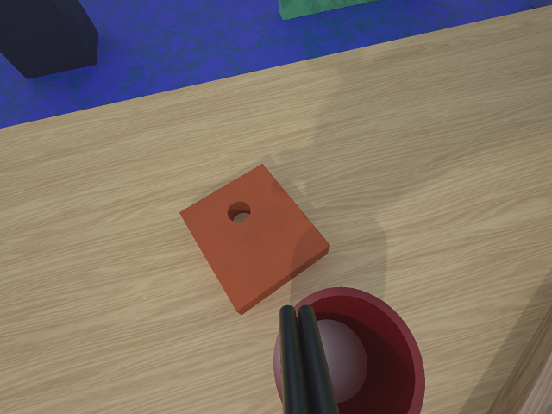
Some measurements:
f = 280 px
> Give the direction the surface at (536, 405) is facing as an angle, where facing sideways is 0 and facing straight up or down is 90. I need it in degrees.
about 90 deg
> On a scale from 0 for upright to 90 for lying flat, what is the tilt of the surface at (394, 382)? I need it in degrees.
about 2 deg
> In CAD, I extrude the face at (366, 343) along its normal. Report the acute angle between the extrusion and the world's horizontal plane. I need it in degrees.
about 8 deg
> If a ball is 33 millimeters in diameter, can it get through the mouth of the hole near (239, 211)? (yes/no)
no
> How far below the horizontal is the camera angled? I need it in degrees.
about 62 deg
